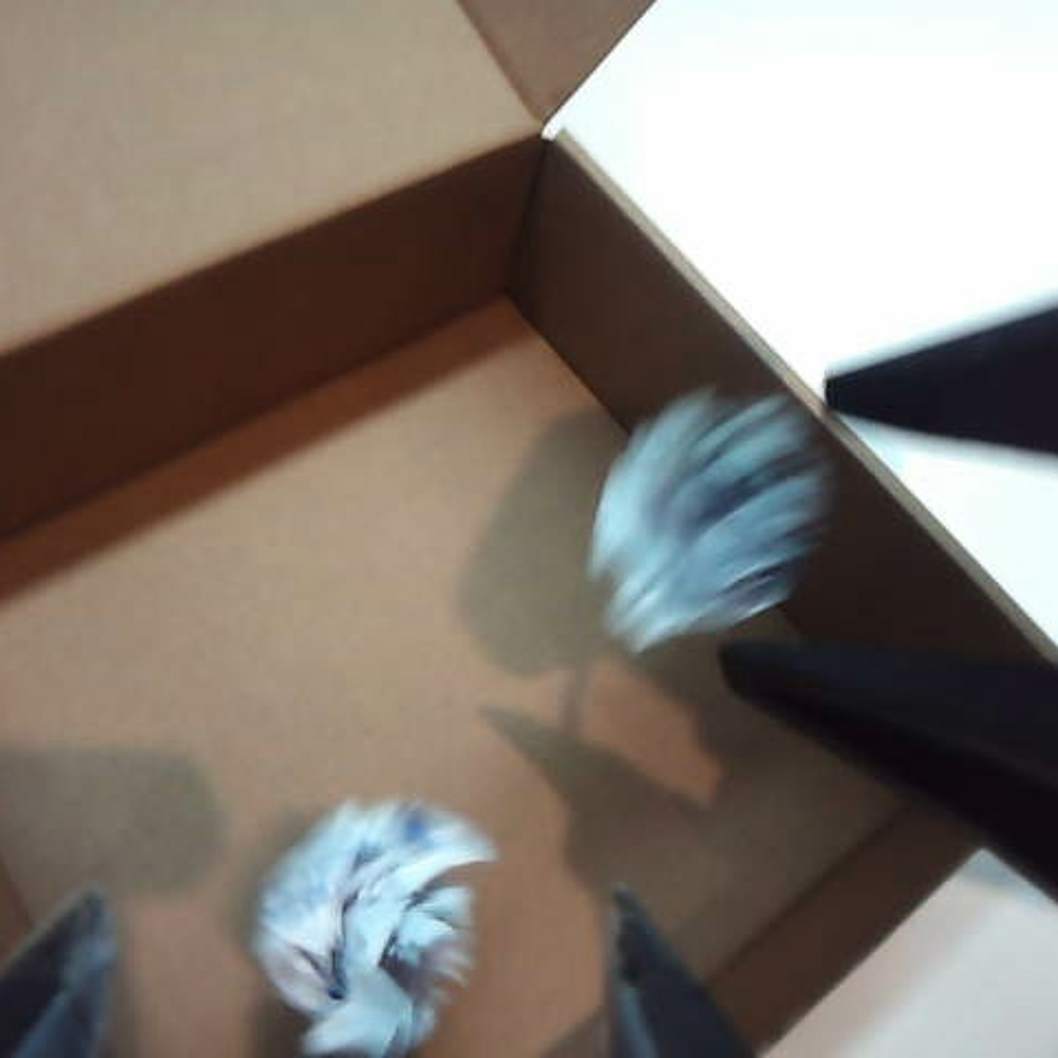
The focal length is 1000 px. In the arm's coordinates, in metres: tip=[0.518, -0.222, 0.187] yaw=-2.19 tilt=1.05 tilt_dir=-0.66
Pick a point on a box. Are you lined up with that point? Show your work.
Box: pixel (201, 358)
Spot straight below the gripper: (348, 1031)
Error right in the image ≈ -0.047 m
Error up in the image ≈ 0.145 m
Image right, in the arm's axes = (cos(yaw), sin(yaw)) = (cos(-2.19), sin(-2.19)) = (-0.580, -0.814)
Image up, in the arm's axes = (-sin(yaw), cos(yaw)) = (0.814, -0.580)
Move = error right * image right + error up * image up = -0.047 * (-0.580, -0.814) + 0.145 * (0.814, -0.580) = (0.145, -0.046) m
New position = tip + move = (0.518, -0.222) + (0.145, -0.046) = (0.663, -0.268) m
Length of the move = sqrt(0.145^2 + (-0.046)^2) = 0.152 m
Lined up (within 0.02 m)? 0.152 >= 0.02, so no
